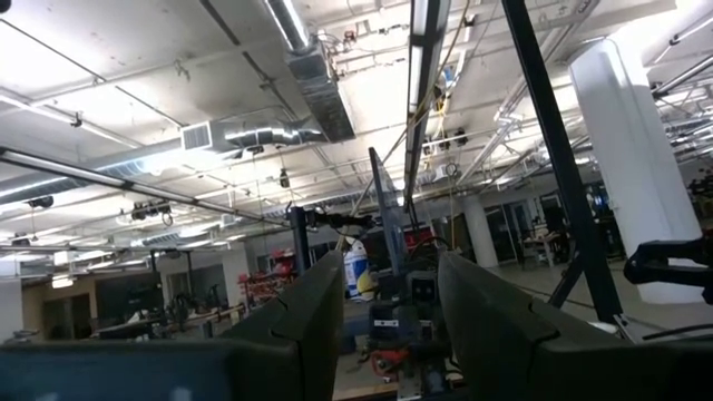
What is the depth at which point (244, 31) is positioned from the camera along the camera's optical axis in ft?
8.255

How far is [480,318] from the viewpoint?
0.251 ft

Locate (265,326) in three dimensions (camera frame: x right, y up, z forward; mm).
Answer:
(-16, -21, 62)

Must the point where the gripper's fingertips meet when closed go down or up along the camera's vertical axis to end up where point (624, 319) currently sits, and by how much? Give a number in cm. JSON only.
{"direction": "down", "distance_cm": 20.3}

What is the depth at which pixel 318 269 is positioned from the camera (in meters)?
0.091

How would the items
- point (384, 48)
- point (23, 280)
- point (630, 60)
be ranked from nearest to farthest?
point (384, 48), point (630, 60), point (23, 280)

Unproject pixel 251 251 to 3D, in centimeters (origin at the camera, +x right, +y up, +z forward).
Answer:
(-145.5, -63.3, 483.7)

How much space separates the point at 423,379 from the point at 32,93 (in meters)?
3.350

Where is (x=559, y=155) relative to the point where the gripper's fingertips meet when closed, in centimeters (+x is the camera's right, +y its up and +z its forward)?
(40.3, 11.9, 63.1)

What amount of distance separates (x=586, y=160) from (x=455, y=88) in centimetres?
213.6

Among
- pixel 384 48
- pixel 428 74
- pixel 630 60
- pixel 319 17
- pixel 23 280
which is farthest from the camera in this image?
pixel 23 280

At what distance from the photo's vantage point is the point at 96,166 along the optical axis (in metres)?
3.341

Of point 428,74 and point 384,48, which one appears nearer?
point 428,74

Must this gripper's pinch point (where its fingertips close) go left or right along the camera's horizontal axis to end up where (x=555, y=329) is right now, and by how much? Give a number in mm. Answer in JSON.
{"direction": "right", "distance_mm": 23}

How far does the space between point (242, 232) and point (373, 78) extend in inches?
110.70

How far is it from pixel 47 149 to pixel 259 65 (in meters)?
2.166

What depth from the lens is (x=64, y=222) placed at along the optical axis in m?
4.458

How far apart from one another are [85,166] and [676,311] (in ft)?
18.033

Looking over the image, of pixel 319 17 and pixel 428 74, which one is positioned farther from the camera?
pixel 428 74

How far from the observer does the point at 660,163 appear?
3.134 metres

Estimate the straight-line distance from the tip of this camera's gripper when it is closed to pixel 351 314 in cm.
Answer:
106.9

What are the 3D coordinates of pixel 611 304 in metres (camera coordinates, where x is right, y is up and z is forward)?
(0.487, -0.195, 0.692)

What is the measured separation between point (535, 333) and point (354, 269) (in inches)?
58.81

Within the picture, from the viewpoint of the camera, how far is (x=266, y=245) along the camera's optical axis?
4871mm

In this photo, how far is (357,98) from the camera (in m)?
3.530

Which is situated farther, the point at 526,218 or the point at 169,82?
the point at 526,218

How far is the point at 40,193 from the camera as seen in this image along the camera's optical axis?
337.9 centimetres
